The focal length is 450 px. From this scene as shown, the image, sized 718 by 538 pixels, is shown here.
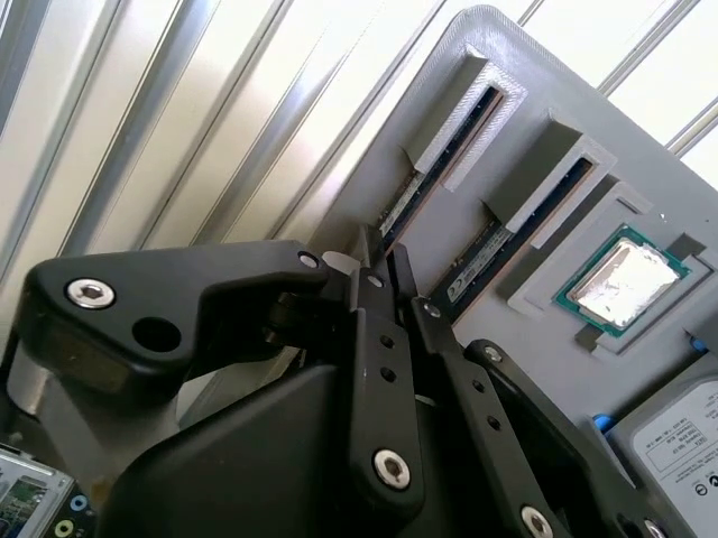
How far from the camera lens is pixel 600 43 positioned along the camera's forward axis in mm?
142

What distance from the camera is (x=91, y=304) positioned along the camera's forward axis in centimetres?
6.4

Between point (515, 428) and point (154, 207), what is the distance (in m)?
0.141

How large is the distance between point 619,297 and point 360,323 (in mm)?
122

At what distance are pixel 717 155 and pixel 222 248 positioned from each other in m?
0.178

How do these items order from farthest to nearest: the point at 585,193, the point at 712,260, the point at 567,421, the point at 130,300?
the point at 712,260
the point at 585,193
the point at 567,421
the point at 130,300

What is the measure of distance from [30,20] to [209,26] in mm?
54

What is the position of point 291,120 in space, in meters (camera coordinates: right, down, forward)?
(-0.023, -0.050, 0.151)

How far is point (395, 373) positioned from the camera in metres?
0.084

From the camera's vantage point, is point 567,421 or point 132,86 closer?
point 567,421

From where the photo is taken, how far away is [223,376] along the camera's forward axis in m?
0.199

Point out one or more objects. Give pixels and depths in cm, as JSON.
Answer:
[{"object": "silver hard drive", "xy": [684, 442], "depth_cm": 18.2}, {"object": "processor chip", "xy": [622, 280], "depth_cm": 16.4}]

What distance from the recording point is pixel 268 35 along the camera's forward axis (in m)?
0.138

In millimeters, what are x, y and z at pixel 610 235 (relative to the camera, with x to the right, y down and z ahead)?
(91, -12, 159)

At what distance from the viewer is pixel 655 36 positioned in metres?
0.142

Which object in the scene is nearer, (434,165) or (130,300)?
(130,300)

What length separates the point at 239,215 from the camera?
166 millimetres

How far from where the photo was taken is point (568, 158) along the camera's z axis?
13.2cm
